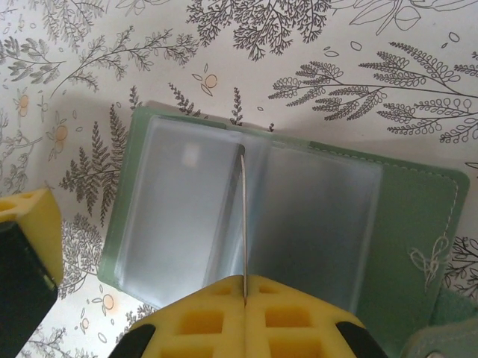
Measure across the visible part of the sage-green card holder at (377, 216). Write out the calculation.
Actual span ≈ 16.8 cm
Edge pixels: (116, 200), (444, 268)
Apparent span = sqrt((444 - 116)^2 + (268 - 200)^2) = 335 px
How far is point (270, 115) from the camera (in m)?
0.139
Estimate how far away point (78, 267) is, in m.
0.190
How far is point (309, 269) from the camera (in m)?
0.124
